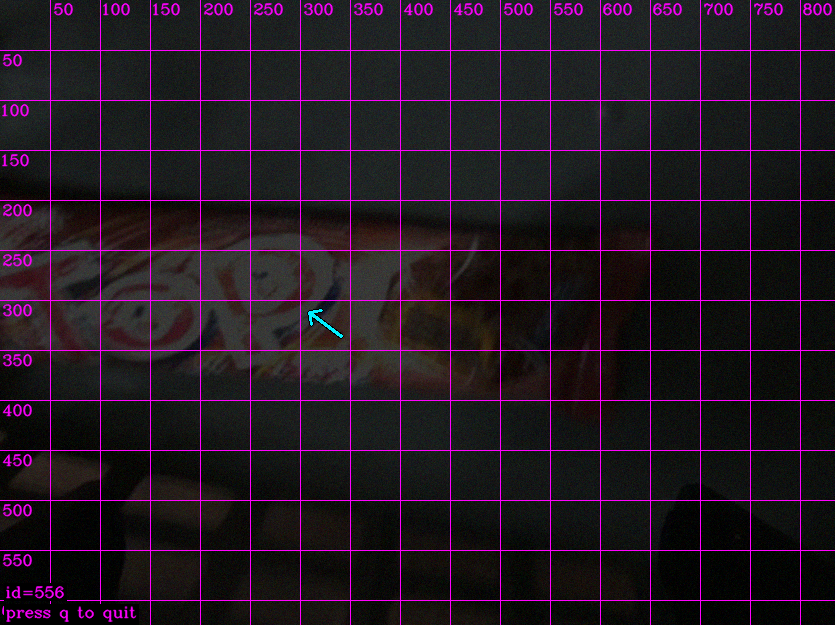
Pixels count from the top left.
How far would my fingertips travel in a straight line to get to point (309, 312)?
The fingertips are 79 mm from point (309, 312).
